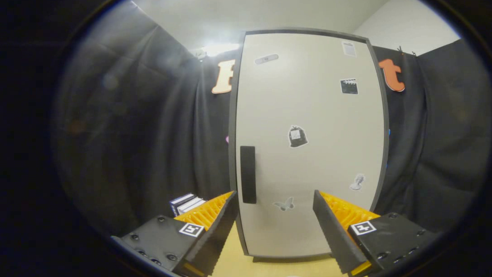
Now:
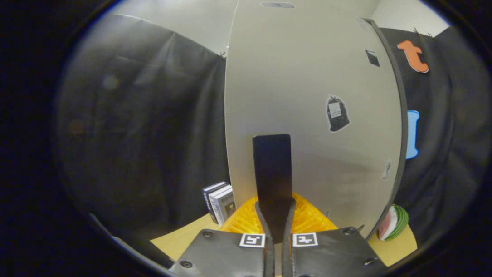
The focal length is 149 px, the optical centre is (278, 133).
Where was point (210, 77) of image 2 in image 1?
[181, 79]
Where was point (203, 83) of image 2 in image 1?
[177, 85]
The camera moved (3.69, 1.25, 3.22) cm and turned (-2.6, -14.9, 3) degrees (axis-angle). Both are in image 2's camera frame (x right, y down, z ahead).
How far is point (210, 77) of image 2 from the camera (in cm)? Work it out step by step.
Match in image 1: (181, 79)
Lens distortion: too large to triangulate
Depth by eye ≈ 89.3 cm
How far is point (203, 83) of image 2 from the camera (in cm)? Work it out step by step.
Match in image 1: (177, 85)
Lens distortion: too large to triangulate
Depth by eye ≈ 84.4 cm
